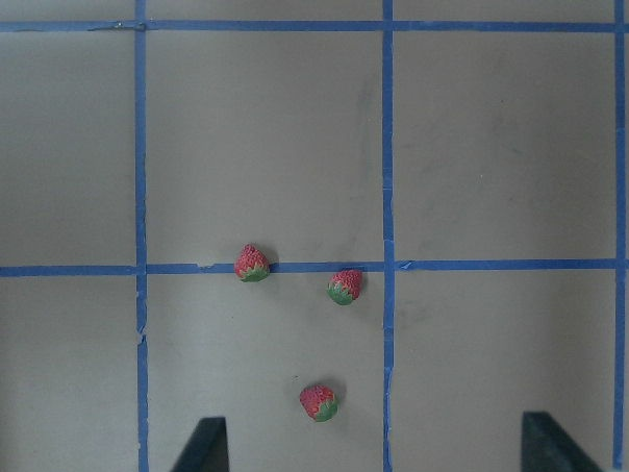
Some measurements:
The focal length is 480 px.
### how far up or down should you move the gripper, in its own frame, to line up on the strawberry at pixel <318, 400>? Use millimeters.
down: 113 millimeters

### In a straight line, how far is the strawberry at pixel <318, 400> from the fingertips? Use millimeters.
309 millimeters

